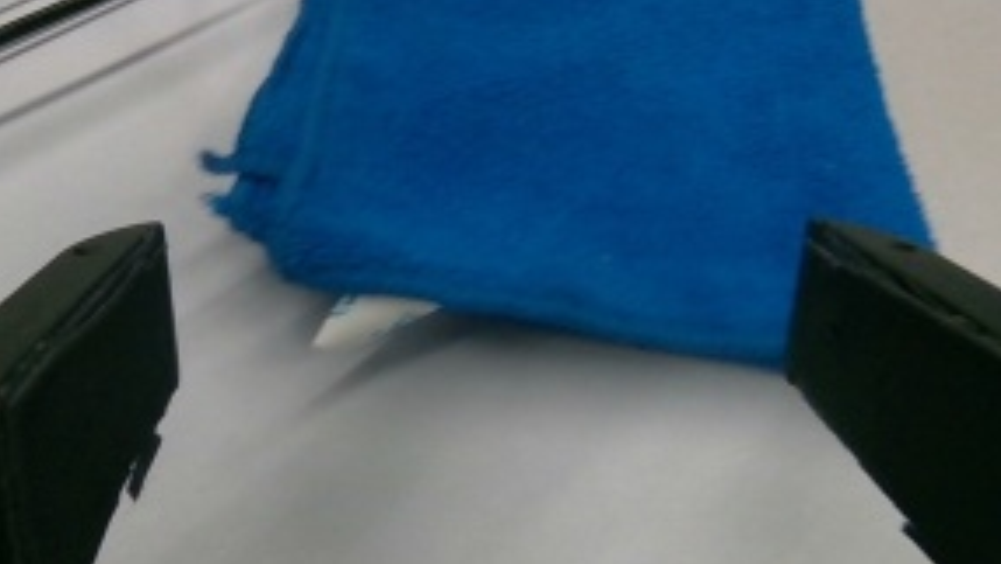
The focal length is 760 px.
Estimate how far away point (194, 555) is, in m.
0.139
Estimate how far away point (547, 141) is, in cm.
18.0
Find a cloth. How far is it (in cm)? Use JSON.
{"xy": [589, 124], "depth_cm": 18.4}
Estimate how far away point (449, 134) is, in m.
0.179
